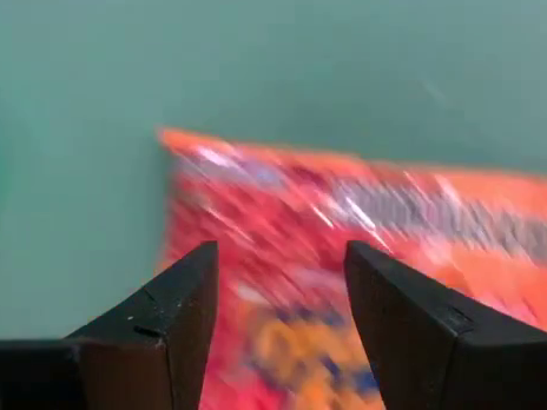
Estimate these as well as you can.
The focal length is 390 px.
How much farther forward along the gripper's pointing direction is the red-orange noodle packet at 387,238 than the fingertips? 0.9 cm
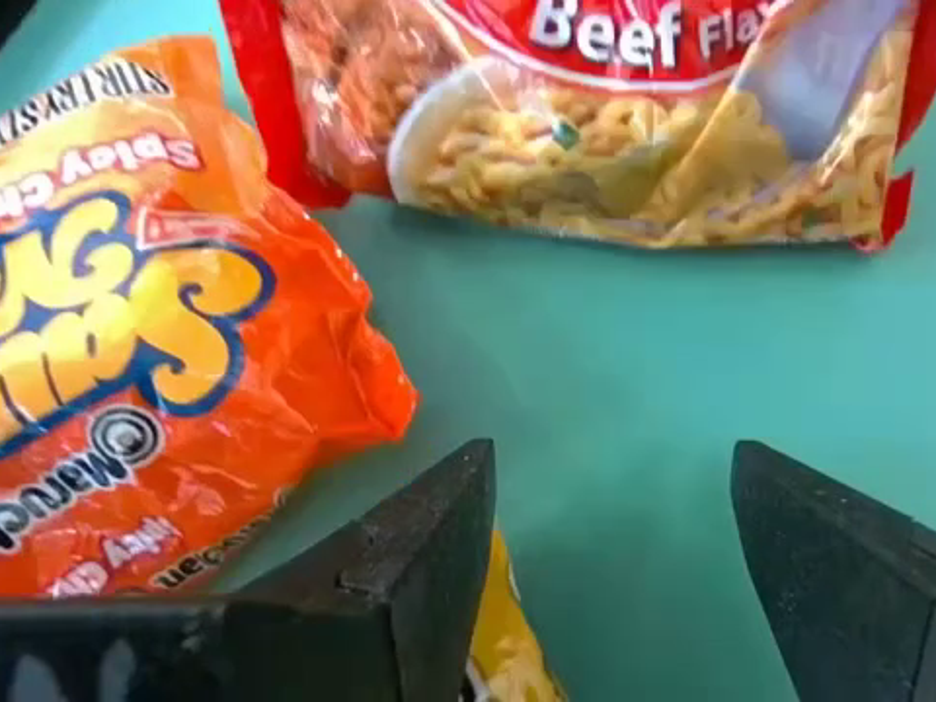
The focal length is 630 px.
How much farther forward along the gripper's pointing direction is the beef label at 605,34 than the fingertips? 1.7 cm
